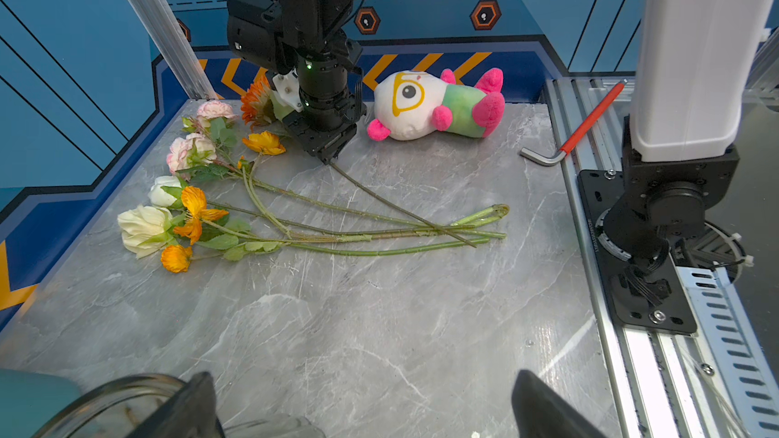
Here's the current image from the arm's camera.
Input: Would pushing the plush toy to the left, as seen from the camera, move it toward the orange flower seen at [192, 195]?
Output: Yes
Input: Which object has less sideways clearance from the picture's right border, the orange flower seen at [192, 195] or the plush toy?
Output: The plush toy
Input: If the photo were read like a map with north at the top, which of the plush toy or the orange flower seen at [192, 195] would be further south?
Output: The orange flower
